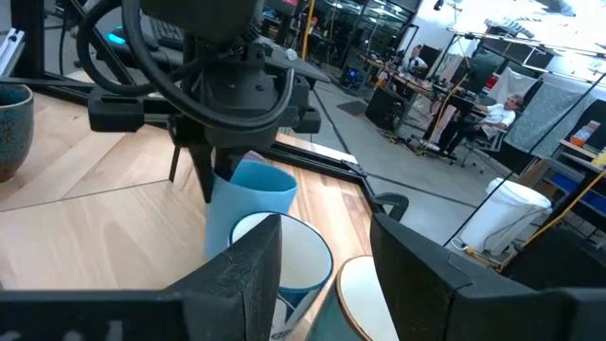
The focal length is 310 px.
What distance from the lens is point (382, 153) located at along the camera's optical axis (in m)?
3.917

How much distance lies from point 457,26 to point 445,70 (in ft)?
2.801

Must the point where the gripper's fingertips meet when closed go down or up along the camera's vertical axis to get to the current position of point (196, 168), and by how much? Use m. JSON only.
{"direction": "up", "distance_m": 0.023}

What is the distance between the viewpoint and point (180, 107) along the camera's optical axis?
17.2 cm

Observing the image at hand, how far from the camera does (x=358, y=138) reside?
161.36 inches

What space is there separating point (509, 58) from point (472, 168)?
1800 millimetres

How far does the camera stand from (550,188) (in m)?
3.577

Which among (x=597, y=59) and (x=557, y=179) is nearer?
(x=557, y=179)

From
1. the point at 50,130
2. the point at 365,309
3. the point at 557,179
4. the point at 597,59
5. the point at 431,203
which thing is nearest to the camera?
the point at 365,309

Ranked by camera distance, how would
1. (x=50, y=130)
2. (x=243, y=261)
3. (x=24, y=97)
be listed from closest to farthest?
(x=243, y=261) → (x=24, y=97) → (x=50, y=130)

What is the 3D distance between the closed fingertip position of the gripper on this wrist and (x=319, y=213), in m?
0.498

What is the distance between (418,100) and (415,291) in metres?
5.116

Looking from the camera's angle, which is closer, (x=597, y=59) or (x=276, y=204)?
(x=276, y=204)

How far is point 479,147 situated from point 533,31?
1819 mm

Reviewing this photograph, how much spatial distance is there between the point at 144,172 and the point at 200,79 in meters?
0.356

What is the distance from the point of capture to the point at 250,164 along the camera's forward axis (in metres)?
0.334

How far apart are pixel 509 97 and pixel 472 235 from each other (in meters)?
3.315

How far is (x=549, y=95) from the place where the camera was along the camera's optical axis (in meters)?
4.462

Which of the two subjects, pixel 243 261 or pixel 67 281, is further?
pixel 67 281

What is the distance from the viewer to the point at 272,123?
0.205 metres

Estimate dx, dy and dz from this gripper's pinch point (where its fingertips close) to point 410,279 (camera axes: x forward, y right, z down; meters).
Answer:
(-0.032, 0.017, 0.009)

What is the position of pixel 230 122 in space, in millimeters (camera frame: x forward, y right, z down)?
(186, -43, -30)

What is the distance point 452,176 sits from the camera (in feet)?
13.781

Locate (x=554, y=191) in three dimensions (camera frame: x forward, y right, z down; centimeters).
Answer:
(354.6, 297.8, 22.3)

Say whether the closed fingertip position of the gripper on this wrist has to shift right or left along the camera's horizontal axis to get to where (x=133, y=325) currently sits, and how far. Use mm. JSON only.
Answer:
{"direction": "left", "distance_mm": 29}

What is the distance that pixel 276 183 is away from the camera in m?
0.335

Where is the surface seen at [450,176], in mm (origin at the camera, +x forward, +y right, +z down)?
(4163, 2049, 54)
